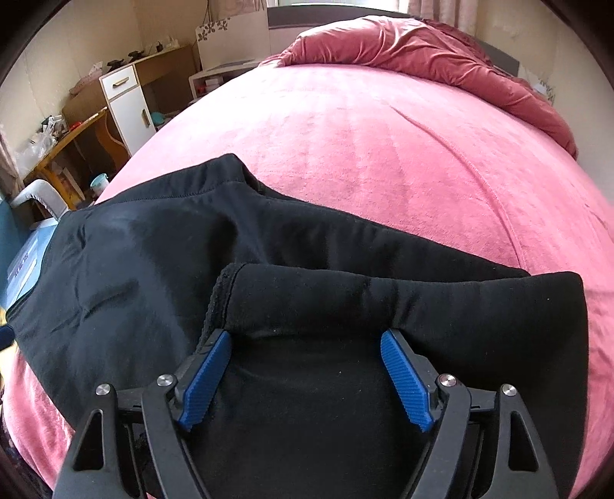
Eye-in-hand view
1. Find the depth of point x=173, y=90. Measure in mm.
1270 millimeters.
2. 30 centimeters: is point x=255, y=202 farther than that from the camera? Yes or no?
No.
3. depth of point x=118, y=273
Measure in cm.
14.4 centimeters.
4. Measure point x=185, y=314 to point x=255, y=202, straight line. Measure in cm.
8.7 centimeters.
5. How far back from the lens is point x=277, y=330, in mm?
121 millimeters.
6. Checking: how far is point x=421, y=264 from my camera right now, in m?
0.134 meters.
